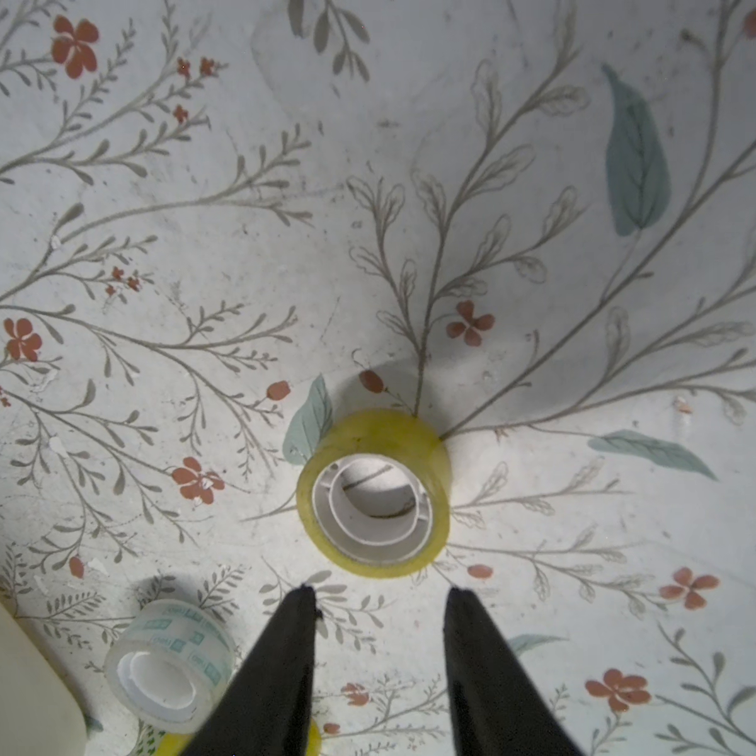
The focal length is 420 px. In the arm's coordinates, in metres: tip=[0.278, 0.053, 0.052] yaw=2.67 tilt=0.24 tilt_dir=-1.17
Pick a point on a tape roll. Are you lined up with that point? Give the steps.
Tape roll: at (375, 481)
Spot straight below the gripper: (408, 515)
Gap right in the image ≈ -0.013 m
Gap up in the image ≈ 0.001 m
Image right, in the arm's axes = (cos(yaw), sin(yaw)) = (cos(2.67), sin(2.67)) = (-0.891, 0.454)
Image up, in the arm's axes = (-sin(yaw), cos(yaw)) = (-0.454, -0.891)
Move = gap right × image right + gap up × image up = -0.013 × (-0.891, 0.454) + 0.001 × (-0.454, -0.891) = (0.011, -0.007) m
New position = tip + move = (0.278, 0.053) + (0.011, -0.007) = (0.289, 0.046) m
Distance to move = √(0.011² + (-0.007)²) = 0.013 m
Lined up (within 0.02 m)? 0.013 < 0.02, so yes
